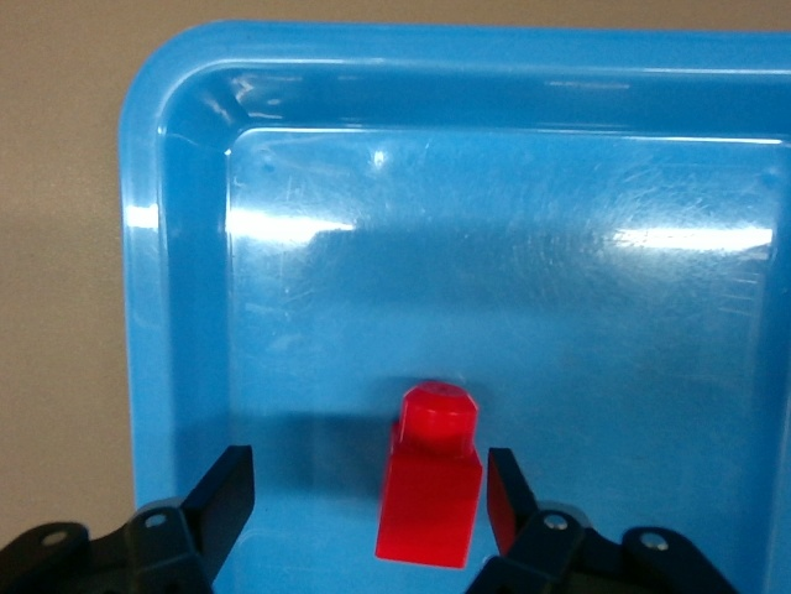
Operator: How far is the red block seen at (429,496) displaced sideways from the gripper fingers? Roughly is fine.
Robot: 20 millimeters to the right
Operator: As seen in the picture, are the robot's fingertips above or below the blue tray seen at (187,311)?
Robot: below
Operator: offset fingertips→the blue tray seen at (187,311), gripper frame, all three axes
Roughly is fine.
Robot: 60 millimeters to the left; 60 millimeters up; 0 millimeters back
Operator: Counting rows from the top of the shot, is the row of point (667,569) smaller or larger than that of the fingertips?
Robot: larger
